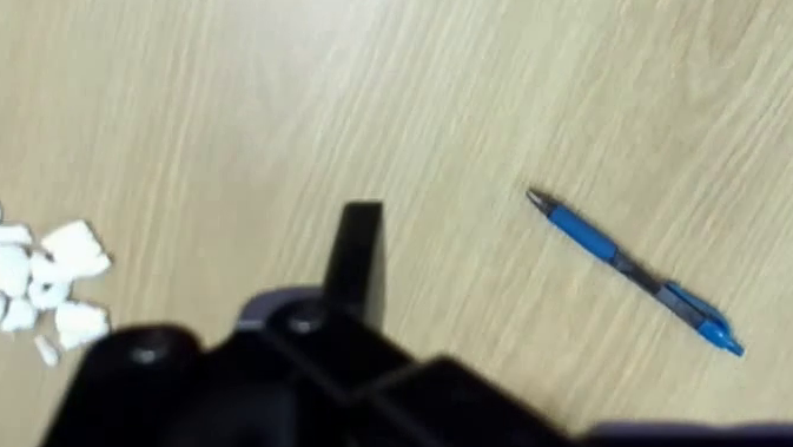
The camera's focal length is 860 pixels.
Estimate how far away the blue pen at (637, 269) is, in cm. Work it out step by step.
Actual size ~ 14.2 cm
Edge pixels: (530, 189), (744, 349)
Size in the image = sqrt((744 - 530)**2 + (349 - 189)**2) = 267 px
Distance = focal length * actual size / size in the image = 860 * 14.2 / 267 = 45.7 cm
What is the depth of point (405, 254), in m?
0.470
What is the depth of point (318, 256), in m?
0.477
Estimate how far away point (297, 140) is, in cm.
45.8
